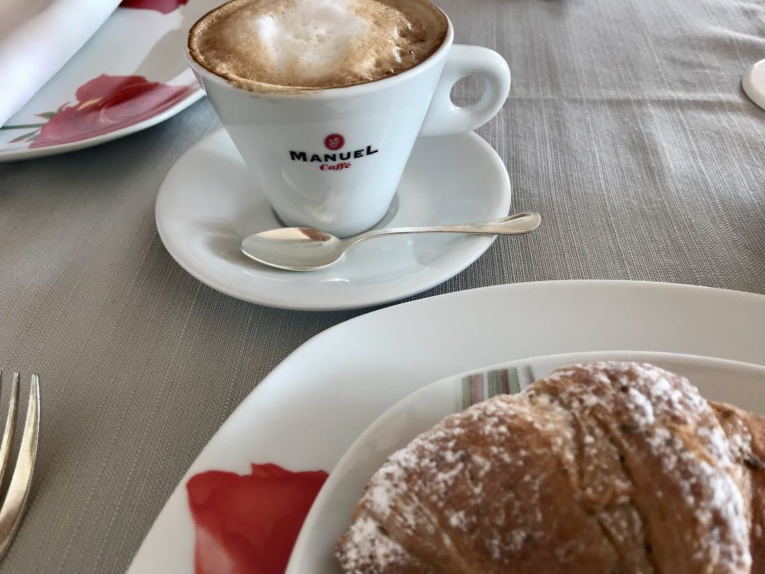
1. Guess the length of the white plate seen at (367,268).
approx. 14.3 centimeters
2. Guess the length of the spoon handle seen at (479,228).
approx. 7.4 centimeters
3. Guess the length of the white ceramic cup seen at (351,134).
approx. 12.3 centimeters
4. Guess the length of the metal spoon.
approx. 11.8 centimeters
